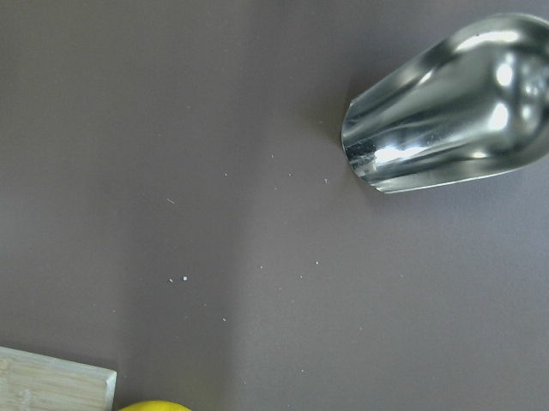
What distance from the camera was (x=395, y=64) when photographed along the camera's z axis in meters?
0.291

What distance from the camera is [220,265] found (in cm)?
30.8

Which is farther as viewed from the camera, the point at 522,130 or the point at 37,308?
the point at 37,308

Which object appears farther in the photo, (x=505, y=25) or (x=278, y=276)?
(x=278, y=276)

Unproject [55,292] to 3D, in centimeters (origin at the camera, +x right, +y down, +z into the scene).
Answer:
(-17.4, 7.0, 31.3)

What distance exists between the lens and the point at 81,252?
12.19 inches

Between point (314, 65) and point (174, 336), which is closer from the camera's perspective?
point (314, 65)

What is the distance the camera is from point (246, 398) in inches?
12.49

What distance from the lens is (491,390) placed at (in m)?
0.311

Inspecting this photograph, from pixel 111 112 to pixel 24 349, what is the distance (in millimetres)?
204

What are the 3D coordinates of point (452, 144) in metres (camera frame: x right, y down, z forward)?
(0.121, -0.041, 0.271)

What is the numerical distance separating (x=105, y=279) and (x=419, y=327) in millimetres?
248

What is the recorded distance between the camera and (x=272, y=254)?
306 mm

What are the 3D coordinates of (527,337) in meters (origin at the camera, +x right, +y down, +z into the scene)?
(0.196, 0.104, 0.306)

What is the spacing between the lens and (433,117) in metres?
0.269

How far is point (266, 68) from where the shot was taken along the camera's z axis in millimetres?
293

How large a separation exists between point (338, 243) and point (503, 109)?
14.5 cm

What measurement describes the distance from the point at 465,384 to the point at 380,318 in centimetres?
8.6

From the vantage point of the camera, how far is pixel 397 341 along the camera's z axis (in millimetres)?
310

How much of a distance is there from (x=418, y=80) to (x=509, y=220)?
0.130 metres

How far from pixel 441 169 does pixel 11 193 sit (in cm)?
32.1
